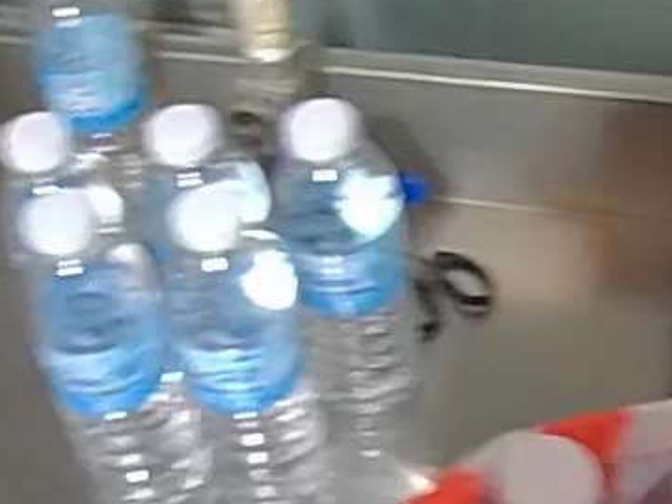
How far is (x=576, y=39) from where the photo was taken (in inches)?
29.73

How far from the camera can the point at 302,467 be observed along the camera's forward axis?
23.55 inches

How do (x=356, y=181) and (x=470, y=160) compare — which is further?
(x=470, y=160)

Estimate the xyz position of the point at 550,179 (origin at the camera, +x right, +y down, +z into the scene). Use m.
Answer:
(0.138, -0.047, 0.726)

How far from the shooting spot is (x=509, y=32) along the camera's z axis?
2.495 feet

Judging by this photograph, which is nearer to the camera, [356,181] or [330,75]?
[356,181]

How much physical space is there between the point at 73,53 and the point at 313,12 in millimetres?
206

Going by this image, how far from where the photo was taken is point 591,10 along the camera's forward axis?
2.455 feet

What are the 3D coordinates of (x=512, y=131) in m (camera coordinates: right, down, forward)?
(0.113, -0.078, 0.720)

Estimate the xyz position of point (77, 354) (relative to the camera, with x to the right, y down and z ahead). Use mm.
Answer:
(-118, 47, 513)

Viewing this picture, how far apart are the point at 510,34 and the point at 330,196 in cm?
29.6

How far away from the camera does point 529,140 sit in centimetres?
72.0

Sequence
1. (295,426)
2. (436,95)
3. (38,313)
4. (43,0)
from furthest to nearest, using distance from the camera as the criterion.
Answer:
(436,95) > (43,0) > (295,426) > (38,313)

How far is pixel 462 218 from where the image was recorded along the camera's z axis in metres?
0.741

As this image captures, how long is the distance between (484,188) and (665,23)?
0.529 ft

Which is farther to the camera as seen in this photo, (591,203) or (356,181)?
(591,203)

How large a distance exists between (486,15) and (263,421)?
344mm

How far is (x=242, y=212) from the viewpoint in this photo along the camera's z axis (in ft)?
1.608

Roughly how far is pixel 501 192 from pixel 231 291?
0.292 meters

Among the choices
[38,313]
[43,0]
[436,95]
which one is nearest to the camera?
[38,313]

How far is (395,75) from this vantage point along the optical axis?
70.8cm

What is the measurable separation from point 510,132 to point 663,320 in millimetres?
159

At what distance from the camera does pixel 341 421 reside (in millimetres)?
619
